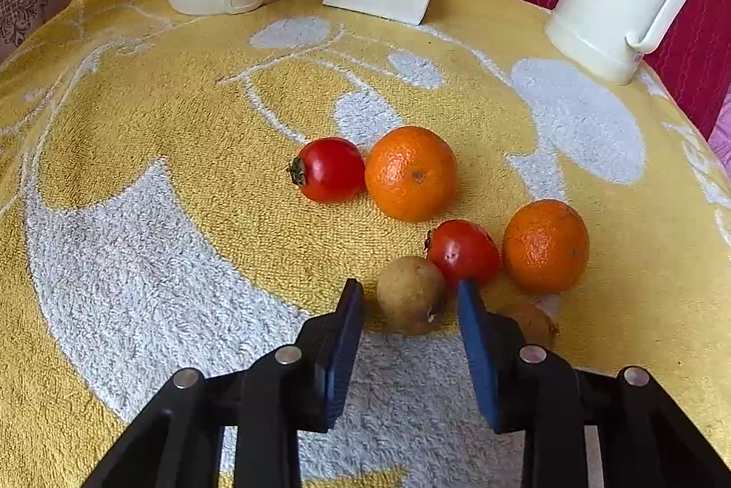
> How wide is the red tomato near [326, 171] where the fingers would close on it in m? A rough figure will do. Tell me briefly.
0.03m wide.
> What distance separates the yellow towel from the camera in m? A rough figure will do. Tell me briefly.
Around 0.12m.
